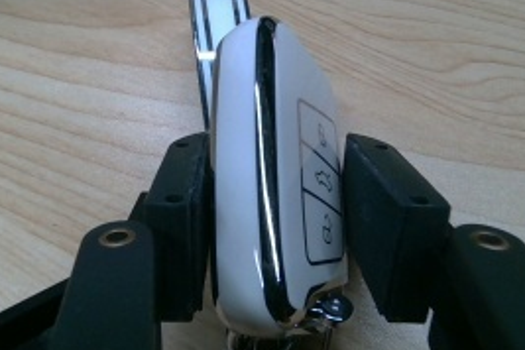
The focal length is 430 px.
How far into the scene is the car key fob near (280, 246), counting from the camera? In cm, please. 7.2 centimeters
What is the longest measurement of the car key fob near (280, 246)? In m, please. 0.062 meters
